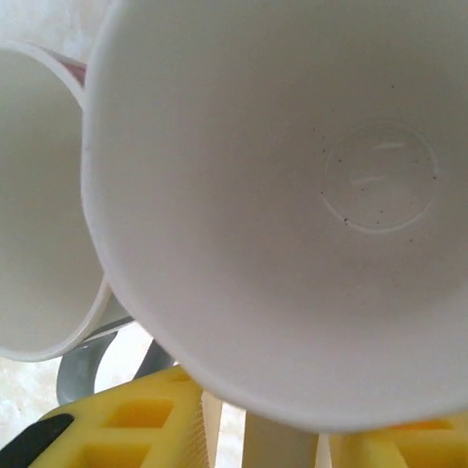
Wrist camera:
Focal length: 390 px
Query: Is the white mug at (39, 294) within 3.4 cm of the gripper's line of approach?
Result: No
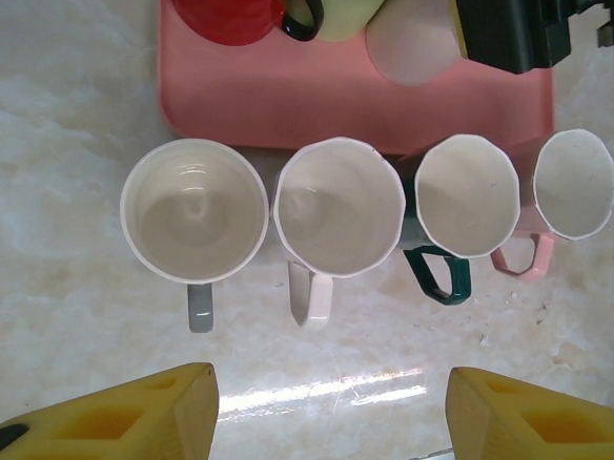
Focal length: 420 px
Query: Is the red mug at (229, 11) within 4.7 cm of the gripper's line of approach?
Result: No
